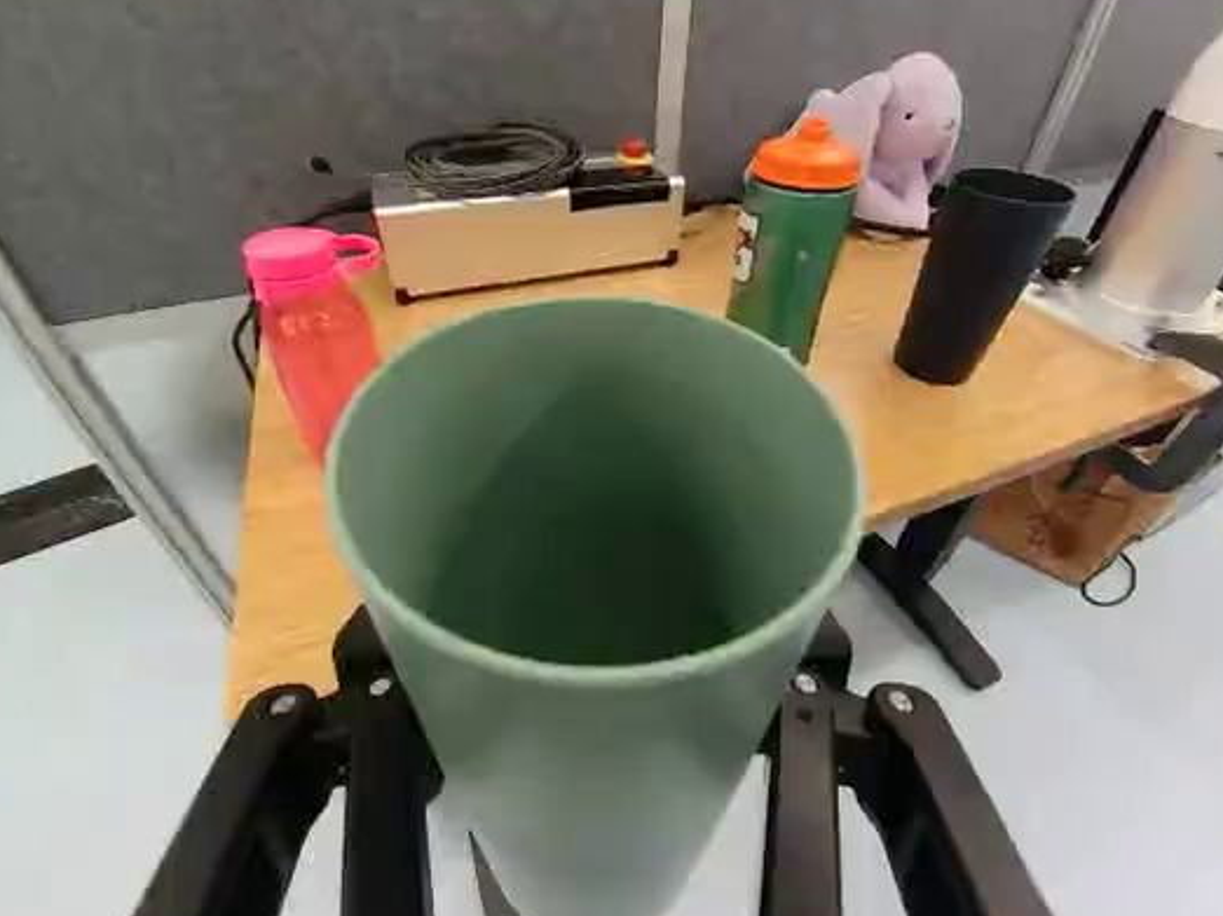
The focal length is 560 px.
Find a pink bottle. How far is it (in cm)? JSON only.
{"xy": [315, 354], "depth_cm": 35.6}
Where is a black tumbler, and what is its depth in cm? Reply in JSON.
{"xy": [978, 282], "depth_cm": 45.8}
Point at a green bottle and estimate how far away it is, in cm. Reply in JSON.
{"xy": [783, 272], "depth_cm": 40.2}
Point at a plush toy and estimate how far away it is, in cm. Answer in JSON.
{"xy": [910, 137], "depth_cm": 71.0}
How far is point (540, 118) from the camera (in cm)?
76.4
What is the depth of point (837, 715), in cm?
11.9
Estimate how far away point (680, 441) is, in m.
0.12
